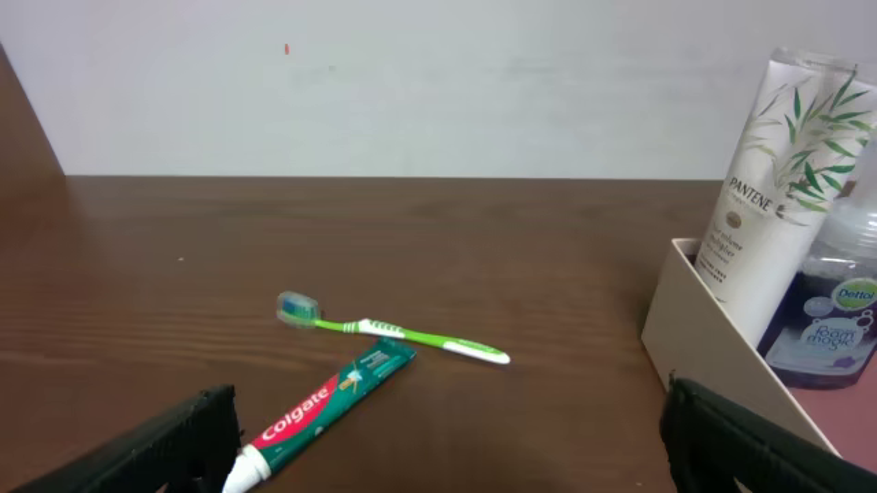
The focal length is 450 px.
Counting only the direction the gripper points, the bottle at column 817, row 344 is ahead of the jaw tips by 6.2 inches.
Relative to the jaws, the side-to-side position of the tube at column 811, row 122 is 6.9 inches right.
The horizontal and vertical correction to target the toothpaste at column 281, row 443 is 3.6 inches left and 5.5 inches down.
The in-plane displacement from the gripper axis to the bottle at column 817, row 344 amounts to 9.5 inches right and 4.3 inches down.
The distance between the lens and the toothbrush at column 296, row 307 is 14.0 inches.
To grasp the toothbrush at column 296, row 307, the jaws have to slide left.
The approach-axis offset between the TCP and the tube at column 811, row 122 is 5.6 inches.
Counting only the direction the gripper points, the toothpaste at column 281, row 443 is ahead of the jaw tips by 4.2 inches.
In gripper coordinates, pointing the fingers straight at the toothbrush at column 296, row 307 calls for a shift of 4.6 inches left and 5.0 inches down.
